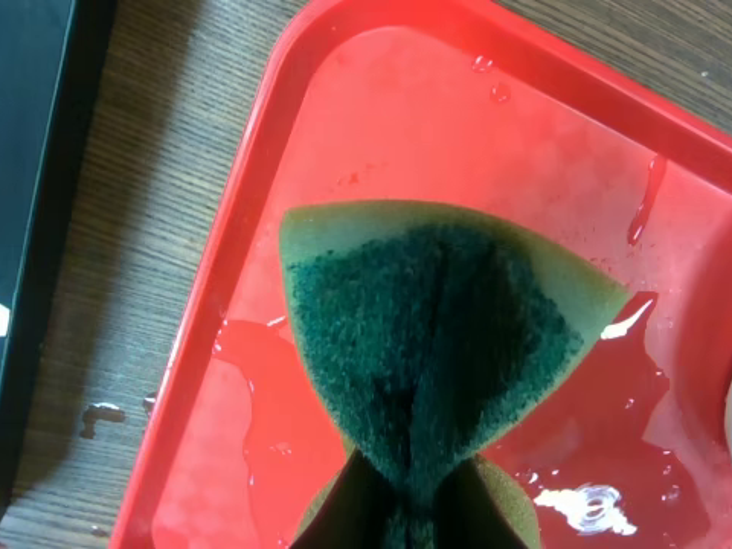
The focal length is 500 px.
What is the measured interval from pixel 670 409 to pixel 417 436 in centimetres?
22.3

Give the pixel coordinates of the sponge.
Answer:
(436,330)

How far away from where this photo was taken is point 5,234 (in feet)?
0.632

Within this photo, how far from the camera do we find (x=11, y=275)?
19.7 centimetres

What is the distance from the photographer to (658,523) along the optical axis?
0.851 ft

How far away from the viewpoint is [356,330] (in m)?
0.079

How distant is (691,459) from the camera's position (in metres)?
0.245

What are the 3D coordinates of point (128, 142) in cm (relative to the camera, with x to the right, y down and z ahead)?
(-8.4, -4.7, 18.5)

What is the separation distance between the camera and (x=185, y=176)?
0.190 meters

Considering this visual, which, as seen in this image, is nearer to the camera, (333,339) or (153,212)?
(333,339)

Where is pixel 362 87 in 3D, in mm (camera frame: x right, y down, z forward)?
(-1, -68, 180)

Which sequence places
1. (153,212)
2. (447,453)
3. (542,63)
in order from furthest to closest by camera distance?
(153,212) → (542,63) → (447,453)

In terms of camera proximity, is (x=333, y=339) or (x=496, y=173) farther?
(x=496, y=173)

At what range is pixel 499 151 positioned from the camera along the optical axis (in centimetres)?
18.9

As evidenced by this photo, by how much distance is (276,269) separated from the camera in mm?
201

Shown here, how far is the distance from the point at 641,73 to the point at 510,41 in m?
0.058

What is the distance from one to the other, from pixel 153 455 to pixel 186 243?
0.093 metres

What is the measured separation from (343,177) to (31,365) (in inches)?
5.70
